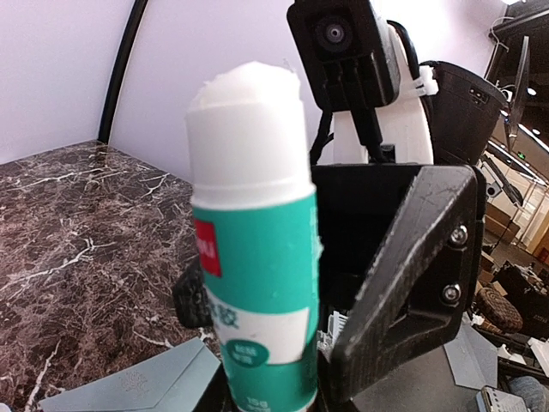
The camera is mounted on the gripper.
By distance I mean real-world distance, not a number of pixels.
### Distance, the point at x=72, y=158 to the point at x=99, y=188? Tell me briefly.
The distance is about 0.176 metres.

### What's the camera depth reading for the point at x=72, y=158? Tell me briefly.
0.650 metres, roughly.

### what depth is the point at x=109, y=267 at
Tell me briefly.
Maybe 0.404 metres.

### distance camera the point at x=102, y=381
Tell me briefly.
Around 0.246 metres.

